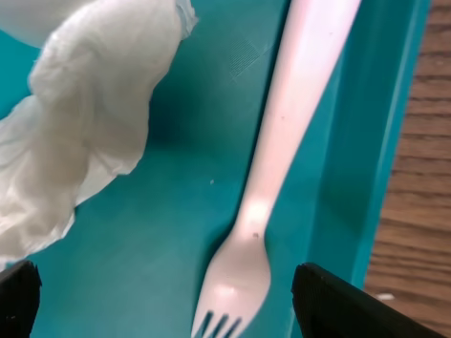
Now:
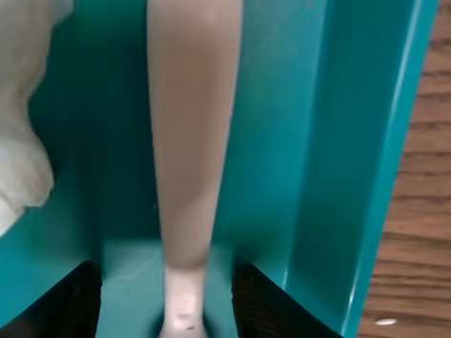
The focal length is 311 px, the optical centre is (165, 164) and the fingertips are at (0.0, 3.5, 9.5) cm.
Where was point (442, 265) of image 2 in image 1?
[431, 250]
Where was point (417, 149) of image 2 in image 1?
[409, 154]
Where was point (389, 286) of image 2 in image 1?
[388, 266]
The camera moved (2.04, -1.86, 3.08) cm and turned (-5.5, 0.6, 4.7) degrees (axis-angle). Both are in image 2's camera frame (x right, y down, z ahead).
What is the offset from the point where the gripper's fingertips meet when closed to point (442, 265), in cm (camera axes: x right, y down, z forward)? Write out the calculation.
Match in image 1: (431, 250)
Lens distortion: small
Corrected for the turn = (431, 250) rotated by (5.5, -0.6, -4.7) degrees = (425, 197)
Parallax in y = 197 - 265 = -68 px
Pixels from centre = 197 - 164 = 33 px
Depth = (focal length × move down - pixels from centre × move ahead) / parallax = (311 × (-1.86) - 33 × 3.08) / (-68) = (-578.46 - 101.64) / (-68) = -680.1 / (-68) = 10.0 cm
Right of the camera = (x - centre x) × depth / focal length = (442 - 165) × 10.0 / 311 = 8.9 cm
Down from the camera = (y - centre y) × depth / focal length = (265 - 164) × 10.0 / 311 = 3.2 cm
Offset = (right, down, depth) - fingertips = (8.9, 3.2, 10.0) - (0.0, 3.5, 9.5) = (8.9, -0.3, 0.5) cm
Is that point where the fingertips would close? no
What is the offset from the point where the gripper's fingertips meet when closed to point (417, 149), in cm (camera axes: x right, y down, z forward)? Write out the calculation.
Match in image 1: (409, 154)
Lens distortion: small
Corrected for the turn = (409, 154) rotated by (5.5, -0.6, -4.7) degrees = (404, 104)
Parallax in y = 104 - 149 = -45 px
Pixels from centre = 104 - 164 = -60 px
Depth = (focal length × move down - pixels from centre × move ahead) / parallax = (311 × (-1.86) - (-60) × 3.08) / (-45) = (-578.46 - (-184.8)) / (-45) = -393.66 / (-45) = 8.7 cm
Right of the camera = (x - centre x) × depth / focal length = (417 - 165) × 8.7 / 311 = 7.0 cm
Down from the camera = (y - centre y) × depth / focal length = (149 - 164) × 8.7 / 311 = -0.4 cm
Offset = (right, down, depth) - fingertips = (7.0, -0.4, 8.7) - (0.0, 3.5, 9.5) = (7.0, -3.9, -0.8) cm
Is that point where the fingertips would close? no
